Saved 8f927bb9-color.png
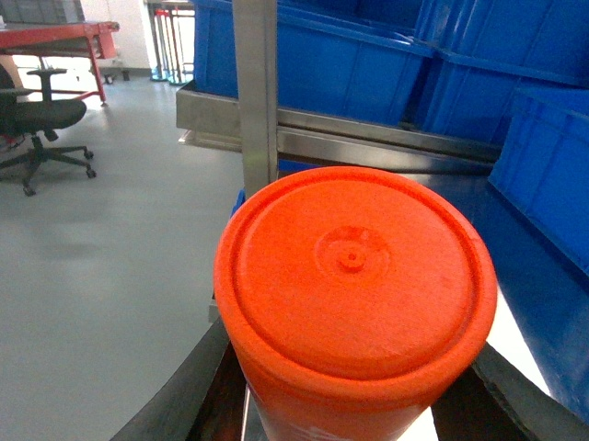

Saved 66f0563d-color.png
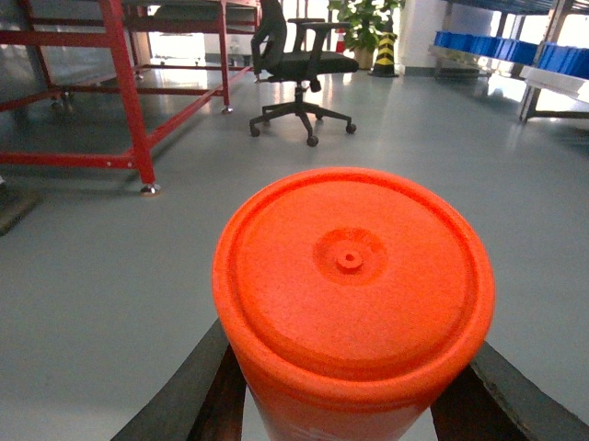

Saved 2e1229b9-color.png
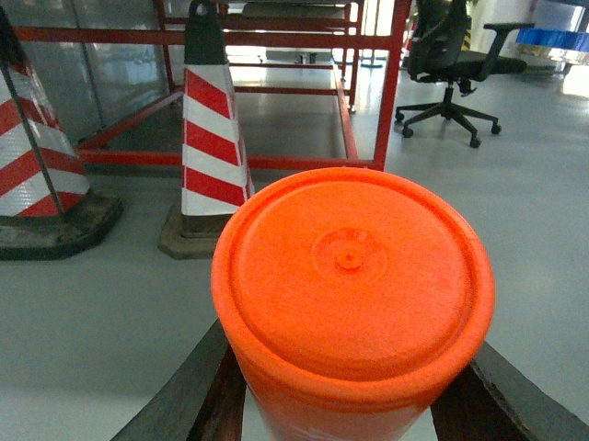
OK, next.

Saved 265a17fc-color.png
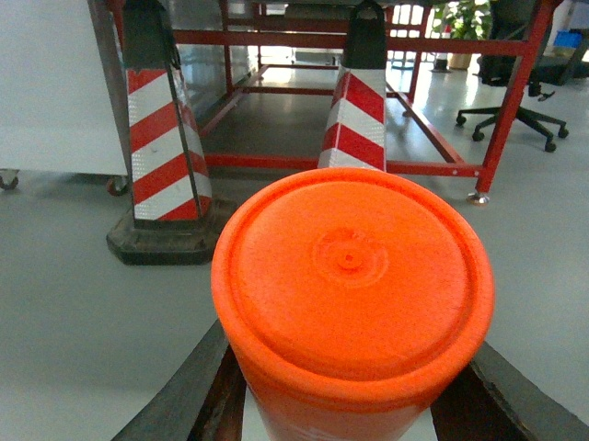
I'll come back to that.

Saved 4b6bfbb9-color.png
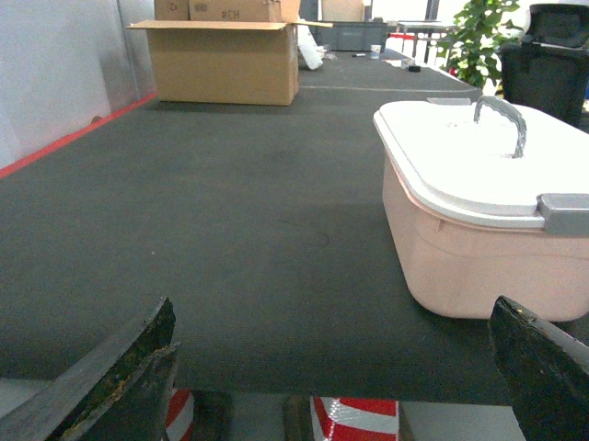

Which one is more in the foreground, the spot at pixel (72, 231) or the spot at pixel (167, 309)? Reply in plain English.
The spot at pixel (72, 231) and the spot at pixel (167, 309) differ in depth, and the closer of them is the spot at pixel (167, 309).
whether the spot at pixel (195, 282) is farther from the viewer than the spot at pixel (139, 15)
no
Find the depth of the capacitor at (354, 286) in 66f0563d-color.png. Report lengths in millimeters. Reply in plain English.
The capacitor at (354, 286) in 66f0563d-color.png has a depth from the camera of 64 mm.
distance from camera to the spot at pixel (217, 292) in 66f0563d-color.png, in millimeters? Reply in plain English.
The depth at the spot at pixel (217, 292) in 66f0563d-color.png is 63 mm.
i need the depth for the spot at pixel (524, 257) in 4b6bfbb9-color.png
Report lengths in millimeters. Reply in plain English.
Looking through the camera, the spot at pixel (524, 257) in 4b6bfbb9-color.png is about 320 mm away.
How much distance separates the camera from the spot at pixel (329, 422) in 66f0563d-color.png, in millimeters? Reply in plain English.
The spot at pixel (329, 422) in 66f0563d-color.png has a depth from the camera of 63 mm.
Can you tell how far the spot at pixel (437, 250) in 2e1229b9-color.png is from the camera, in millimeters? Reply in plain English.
From where the picture was taken, the spot at pixel (437, 250) in 2e1229b9-color.png is about 66 mm away.
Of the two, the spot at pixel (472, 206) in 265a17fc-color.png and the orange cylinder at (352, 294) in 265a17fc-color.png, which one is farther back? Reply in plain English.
Given the spot at pixel (472, 206) in 265a17fc-color.png and the orange cylinder at (352, 294) in 265a17fc-color.png, the farther one from the lens is the spot at pixel (472, 206) in 265a17fc-color.png.
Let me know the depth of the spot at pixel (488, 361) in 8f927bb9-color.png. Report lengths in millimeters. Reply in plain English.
Looking through the camera, the spot at pixel (488, 361) in 8f927bb9-color.png is about 69 mm away.
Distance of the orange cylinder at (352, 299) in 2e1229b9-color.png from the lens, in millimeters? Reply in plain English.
From the look of it, the orange cylinder at (352, 299) in 2e1229b9-color.png is 63 mm from the camera.
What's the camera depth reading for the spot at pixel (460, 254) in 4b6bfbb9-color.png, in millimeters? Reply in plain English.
From where the picture was taken, the spot at pixel (460, 254) in 4b6bfbb9-color.png is about 326 mm away.
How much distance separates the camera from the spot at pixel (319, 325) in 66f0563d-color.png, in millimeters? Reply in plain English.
The estimated depth of the spot at pixel (319, 325) in 66f0563d-color.png from the camera is 61 mm.
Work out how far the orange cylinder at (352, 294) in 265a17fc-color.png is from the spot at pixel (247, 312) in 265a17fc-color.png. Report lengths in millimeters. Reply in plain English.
The 3D distance between the orange cylinder at (352, 294) in 265a17fc-color.png and the spot at pixel (247, 312) in 265a17fc-color.png comes to 18 mm.
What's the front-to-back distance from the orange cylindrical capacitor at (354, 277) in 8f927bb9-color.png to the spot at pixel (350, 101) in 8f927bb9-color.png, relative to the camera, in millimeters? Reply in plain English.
The difference in camera distance, the spot at pixel (350, 101) in 8f927bb9-color.png minus the orange cylindrical capacitor at (354, 277) in 8f927bb9-color.png, is 714 mm.
